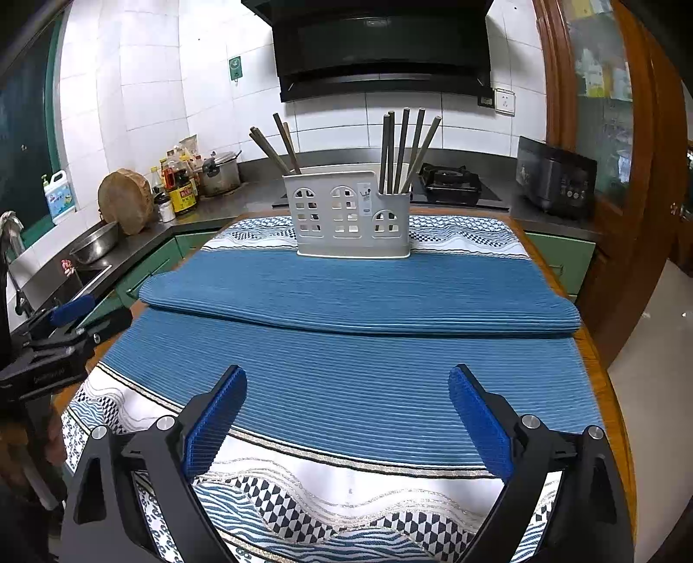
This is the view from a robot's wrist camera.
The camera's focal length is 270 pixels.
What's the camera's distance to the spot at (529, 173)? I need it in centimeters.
Its depth is about 65.9 cm.
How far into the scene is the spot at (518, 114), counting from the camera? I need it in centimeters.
I'd say 78.6 cm.
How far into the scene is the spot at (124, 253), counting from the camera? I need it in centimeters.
The spot at (124, 253) sits about 70.4 cm away.
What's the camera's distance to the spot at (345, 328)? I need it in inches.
About 11.9 in.
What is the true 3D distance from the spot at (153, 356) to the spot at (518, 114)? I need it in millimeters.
Straight line: 1439 mm.
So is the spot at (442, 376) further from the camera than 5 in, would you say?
yep
